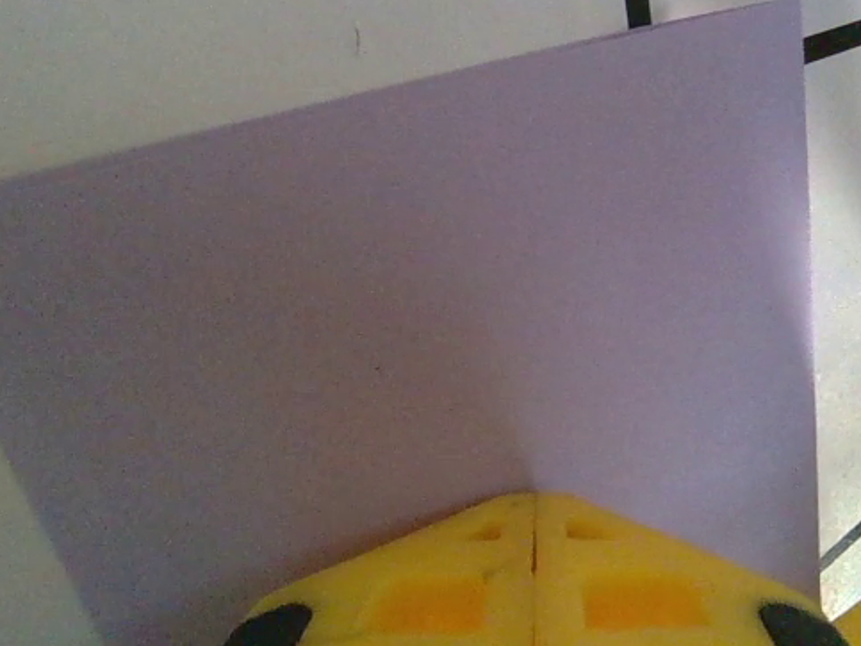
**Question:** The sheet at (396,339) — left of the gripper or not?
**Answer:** Yes

